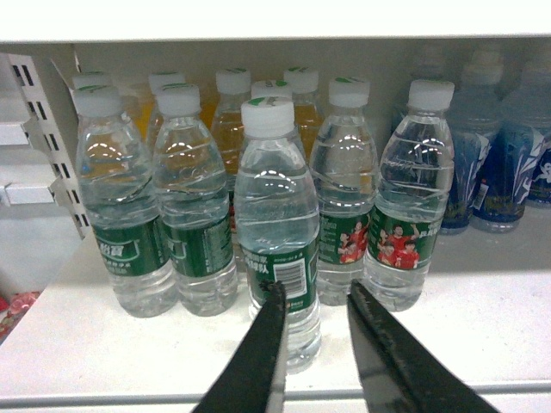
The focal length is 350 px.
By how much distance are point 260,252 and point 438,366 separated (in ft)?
0.544

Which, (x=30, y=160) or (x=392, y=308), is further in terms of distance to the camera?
(x=30, y=160)

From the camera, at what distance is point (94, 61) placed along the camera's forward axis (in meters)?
0.452

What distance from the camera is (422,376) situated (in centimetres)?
6.4

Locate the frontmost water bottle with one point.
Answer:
[277, 233]

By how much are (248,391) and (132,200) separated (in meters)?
0.254

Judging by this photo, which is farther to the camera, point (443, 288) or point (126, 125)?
point (443, 288)

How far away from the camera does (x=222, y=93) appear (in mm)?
322

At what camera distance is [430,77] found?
1.432 ft

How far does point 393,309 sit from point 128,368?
261 millimetres

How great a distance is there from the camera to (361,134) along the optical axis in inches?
11.04

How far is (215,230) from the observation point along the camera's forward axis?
30.1 centimetres

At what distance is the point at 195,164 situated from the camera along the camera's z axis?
275 mm

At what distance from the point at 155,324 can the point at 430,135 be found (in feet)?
1.022

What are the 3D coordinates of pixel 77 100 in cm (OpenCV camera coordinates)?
(-15.1, -8.4, 25.2)

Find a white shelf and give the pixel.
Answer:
(482,327)

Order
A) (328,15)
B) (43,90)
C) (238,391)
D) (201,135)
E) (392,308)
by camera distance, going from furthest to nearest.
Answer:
1. (43,90)
2. (392,308)
3. (201,135)
4. (328,15)
5. (238,391)

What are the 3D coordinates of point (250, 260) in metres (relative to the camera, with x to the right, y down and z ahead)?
(-0.022, 0.032, 0.236)

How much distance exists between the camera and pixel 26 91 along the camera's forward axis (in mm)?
478
